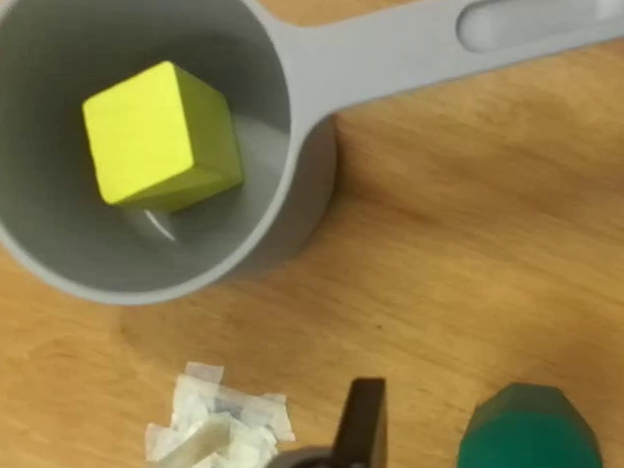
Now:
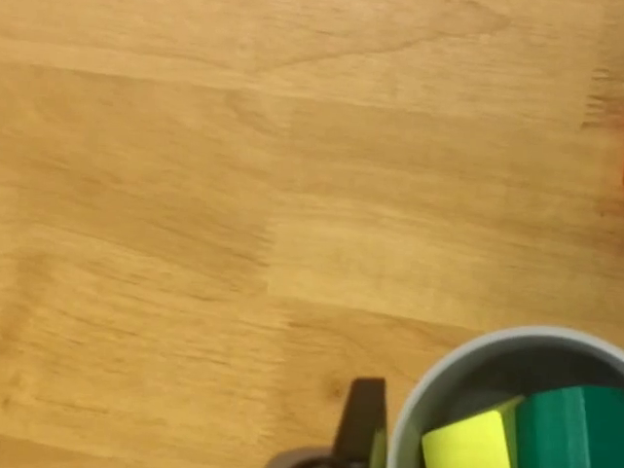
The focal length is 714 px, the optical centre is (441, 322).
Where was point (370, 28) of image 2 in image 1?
out of view
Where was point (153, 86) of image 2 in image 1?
out of view
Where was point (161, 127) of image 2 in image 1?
out of view
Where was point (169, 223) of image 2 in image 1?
out of view
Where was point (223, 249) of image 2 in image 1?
out of view
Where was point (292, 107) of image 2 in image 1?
out of view
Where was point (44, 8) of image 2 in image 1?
out of view
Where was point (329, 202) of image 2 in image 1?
out of view
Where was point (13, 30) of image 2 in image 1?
out of view
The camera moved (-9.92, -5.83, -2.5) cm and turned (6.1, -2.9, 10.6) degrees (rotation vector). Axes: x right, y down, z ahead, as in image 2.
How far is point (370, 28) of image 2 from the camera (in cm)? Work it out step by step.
Match in image 1: out of view, so can't triangulate
Estimated depth ≈ 27.1 cm
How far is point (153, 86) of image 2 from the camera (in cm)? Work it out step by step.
Match in image 1: out of view, so can't triangulate
Estimated depth ≈ 28.7 cm
